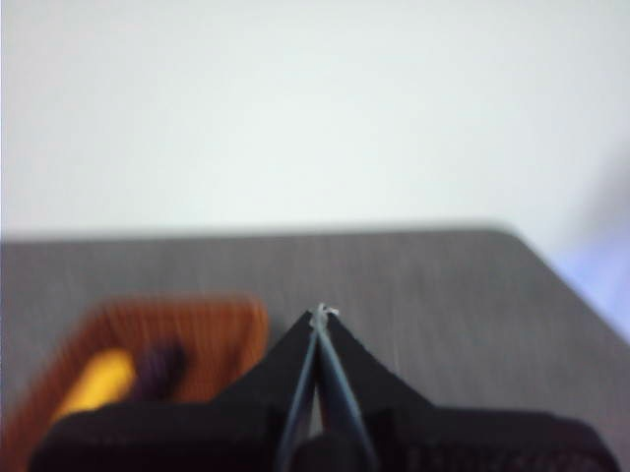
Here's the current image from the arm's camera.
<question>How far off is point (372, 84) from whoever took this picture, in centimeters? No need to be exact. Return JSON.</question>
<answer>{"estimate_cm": 68}</answer>
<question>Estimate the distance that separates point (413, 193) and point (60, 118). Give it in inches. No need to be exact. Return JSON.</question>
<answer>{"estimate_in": 23}</answer>
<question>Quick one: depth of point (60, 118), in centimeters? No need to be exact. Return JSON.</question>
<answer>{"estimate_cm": 68}</answer>
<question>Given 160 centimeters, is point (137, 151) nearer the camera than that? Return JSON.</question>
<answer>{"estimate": true}</answer>
